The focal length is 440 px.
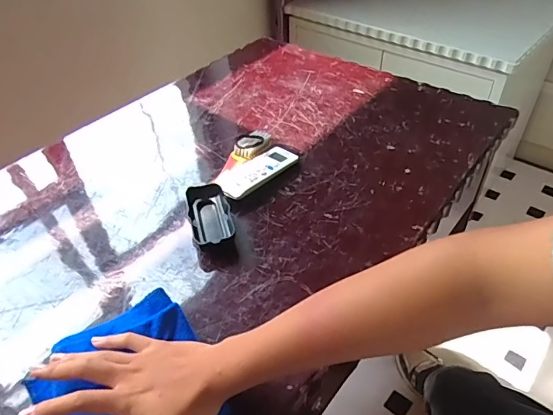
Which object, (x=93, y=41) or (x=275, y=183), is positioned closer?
(x=275, y=183)

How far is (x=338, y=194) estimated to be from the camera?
0.632 meters

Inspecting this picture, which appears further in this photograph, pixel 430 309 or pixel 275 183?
pixel 275 183

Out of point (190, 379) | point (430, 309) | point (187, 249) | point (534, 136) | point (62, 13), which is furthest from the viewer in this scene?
point (534, 136)

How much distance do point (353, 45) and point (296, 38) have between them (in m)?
0.236

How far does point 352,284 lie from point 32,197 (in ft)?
1.682

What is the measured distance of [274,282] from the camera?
523mm

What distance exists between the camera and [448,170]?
0.661 metres

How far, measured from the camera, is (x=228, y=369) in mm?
380

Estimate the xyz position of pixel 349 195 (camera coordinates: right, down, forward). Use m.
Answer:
(0.104, -0.017, 0.628)

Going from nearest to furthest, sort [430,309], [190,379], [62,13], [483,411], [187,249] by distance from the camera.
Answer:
[430,309]
[190,379]
[187,249]
[483,411]
[62,13]

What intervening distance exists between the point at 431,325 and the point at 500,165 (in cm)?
166.5

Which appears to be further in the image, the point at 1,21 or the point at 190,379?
the point at 1,21

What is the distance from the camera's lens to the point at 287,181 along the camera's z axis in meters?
0.656

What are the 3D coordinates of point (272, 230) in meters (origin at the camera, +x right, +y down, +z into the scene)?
(-0.005, 0.030, 0.588)

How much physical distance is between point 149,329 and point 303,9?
1269 mm

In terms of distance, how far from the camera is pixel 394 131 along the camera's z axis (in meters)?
0.744

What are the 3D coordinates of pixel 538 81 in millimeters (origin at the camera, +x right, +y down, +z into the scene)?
(983, -473, 1672)

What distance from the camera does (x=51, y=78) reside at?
51.64 inches

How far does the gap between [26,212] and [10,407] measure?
28.9cm

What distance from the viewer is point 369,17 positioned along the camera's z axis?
76.36 inches

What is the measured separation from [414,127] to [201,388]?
55.2cm

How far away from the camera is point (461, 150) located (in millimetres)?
694
